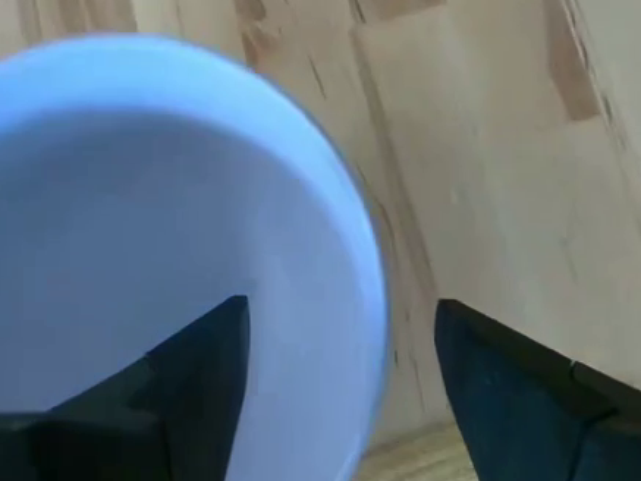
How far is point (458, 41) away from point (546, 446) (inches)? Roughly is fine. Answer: 7 inches
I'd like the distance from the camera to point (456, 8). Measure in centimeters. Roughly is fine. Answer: 19 centimeters
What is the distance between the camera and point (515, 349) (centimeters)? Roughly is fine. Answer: 8 centimeters
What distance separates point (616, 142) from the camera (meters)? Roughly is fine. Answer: 0.18 meters
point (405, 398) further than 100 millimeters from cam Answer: Yes
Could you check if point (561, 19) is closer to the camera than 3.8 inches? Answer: No
